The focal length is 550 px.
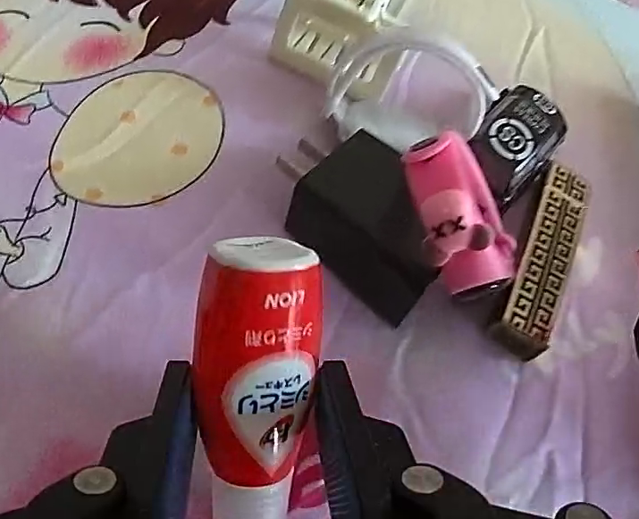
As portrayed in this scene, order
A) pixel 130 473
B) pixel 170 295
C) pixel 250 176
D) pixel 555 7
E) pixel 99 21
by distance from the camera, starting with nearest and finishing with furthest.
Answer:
pixel 130 473, pixel 170 295, pixel 250 176, pixel 99 21, pixel 555 7

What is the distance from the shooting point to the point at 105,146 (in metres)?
0.18

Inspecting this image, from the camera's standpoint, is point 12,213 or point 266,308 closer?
point 266,308

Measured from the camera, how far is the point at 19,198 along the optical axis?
0.542ft

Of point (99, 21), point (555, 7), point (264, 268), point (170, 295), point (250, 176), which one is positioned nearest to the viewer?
point (264, 268)

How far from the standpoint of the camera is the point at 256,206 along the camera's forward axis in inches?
7.22

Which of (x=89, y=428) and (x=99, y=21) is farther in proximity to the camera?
(x=99, y=21)

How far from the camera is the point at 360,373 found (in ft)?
0.53

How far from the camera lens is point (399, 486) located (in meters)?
0.08

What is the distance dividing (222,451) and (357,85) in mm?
152

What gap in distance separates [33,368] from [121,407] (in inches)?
1.13

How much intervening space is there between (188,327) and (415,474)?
0.308ft

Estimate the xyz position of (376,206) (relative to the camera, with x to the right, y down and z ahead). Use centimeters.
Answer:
(1.7, -1.6, 16.4)

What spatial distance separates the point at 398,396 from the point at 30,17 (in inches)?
8.55

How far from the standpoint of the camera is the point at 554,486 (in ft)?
0.51

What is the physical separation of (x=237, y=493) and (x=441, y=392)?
0.08 m

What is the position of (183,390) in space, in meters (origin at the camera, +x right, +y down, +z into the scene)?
(-0.026, 0.026, 0.105)

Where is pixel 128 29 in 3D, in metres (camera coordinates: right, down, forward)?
(-0.080, -0.099, 0.210)

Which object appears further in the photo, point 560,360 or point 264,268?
point 560,360

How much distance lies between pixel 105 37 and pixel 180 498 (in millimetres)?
193

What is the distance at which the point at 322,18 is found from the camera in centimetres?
19.5

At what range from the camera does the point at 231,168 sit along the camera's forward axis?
18.9 centimetres

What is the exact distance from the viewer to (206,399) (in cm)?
10.5
